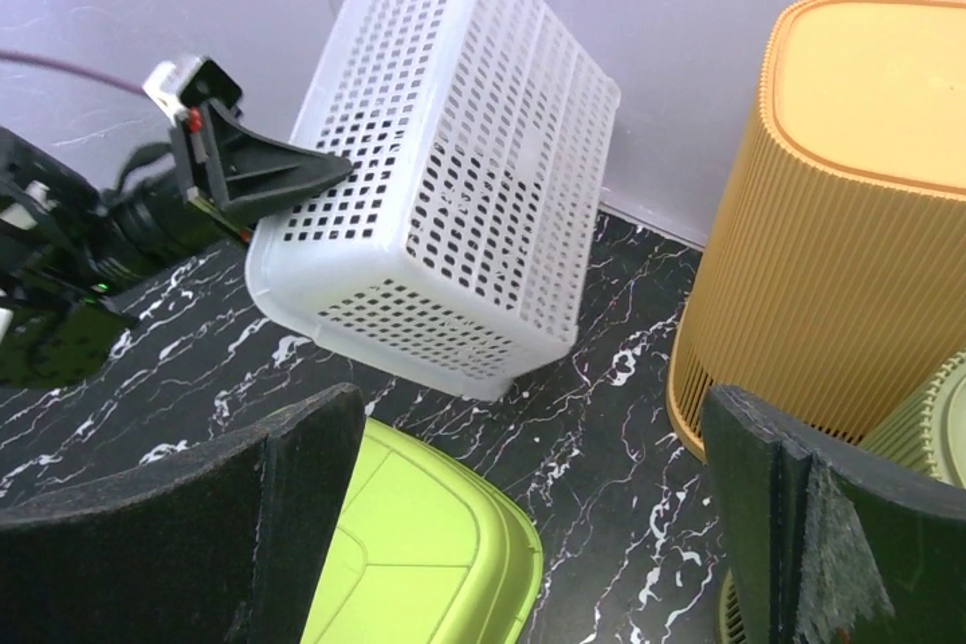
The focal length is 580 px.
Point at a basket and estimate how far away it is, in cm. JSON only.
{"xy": [421, 267], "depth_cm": 33.8}
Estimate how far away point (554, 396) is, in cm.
55.2
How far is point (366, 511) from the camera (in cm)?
41.3
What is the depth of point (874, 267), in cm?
29.8
